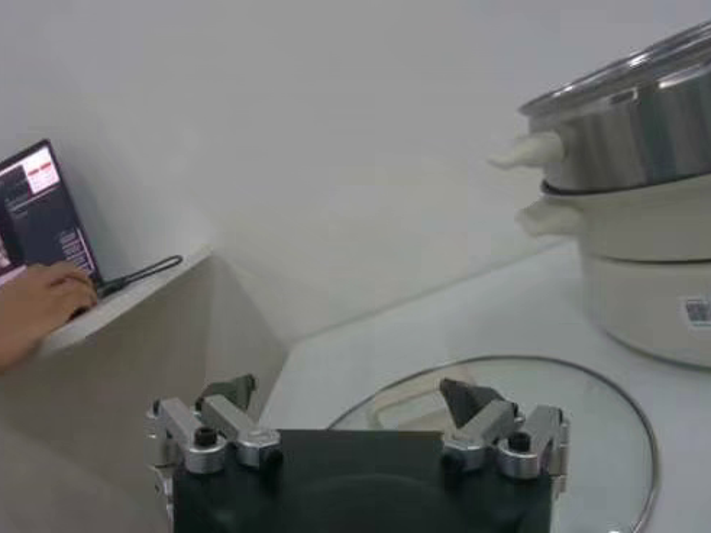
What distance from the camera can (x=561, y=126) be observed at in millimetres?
357

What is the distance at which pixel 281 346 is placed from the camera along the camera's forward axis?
790 millimetres

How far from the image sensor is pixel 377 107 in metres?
0.702

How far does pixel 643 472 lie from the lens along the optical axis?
294 millimetres

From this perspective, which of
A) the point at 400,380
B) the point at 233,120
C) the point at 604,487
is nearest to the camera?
the point at 604,487

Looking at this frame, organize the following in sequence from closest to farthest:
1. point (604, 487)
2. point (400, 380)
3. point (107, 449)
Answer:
point (604, 487) → point (400, 380) → point (107, 449)

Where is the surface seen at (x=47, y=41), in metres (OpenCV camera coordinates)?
(-0.493, -0.359, 0.736)

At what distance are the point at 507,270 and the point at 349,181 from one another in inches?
10.47

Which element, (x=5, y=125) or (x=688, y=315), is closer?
(x=688, y=315)

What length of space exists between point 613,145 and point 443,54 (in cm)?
41.6

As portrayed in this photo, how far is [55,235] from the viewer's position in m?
0.779

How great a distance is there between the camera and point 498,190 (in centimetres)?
70.8

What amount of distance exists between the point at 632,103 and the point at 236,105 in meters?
0.564

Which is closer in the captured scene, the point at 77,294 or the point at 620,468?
the point at 620,468

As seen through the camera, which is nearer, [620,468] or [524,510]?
[524,510]

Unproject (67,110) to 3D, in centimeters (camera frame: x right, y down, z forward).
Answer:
(-47.2, -25.5, 75.6)

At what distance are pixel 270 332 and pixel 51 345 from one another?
0.362 m

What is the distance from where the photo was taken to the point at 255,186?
0.743 meters

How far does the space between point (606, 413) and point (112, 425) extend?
827 mm

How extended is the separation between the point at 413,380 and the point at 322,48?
0.486 m

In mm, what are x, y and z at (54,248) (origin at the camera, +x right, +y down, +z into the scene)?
(-513, -31, 781)

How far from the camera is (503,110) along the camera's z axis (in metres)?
0.687

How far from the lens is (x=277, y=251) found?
759mm
